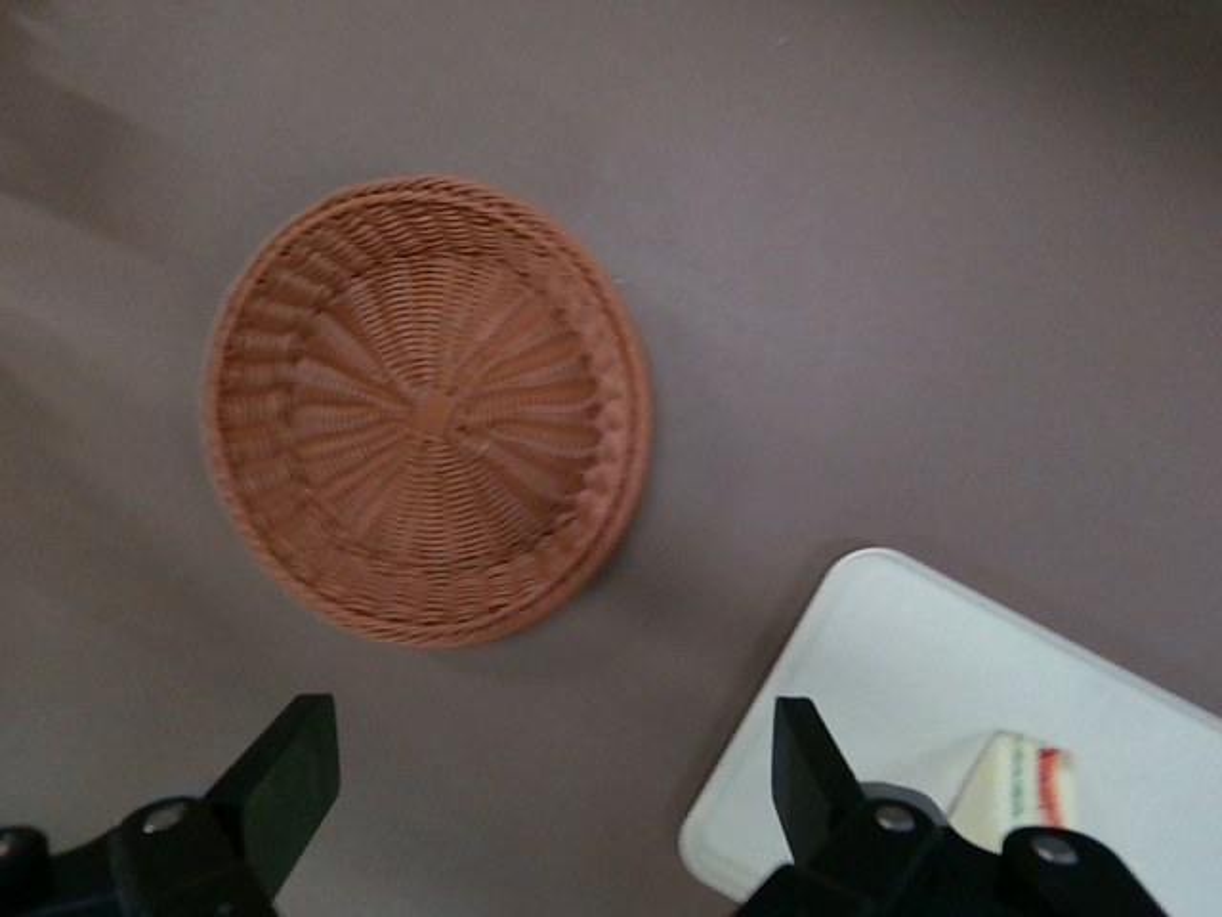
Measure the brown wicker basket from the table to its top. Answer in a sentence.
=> It stands 0.059m high.
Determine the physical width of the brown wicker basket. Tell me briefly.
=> Something like 0.288m.
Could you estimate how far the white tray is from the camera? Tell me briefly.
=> Roughly 0.491m.
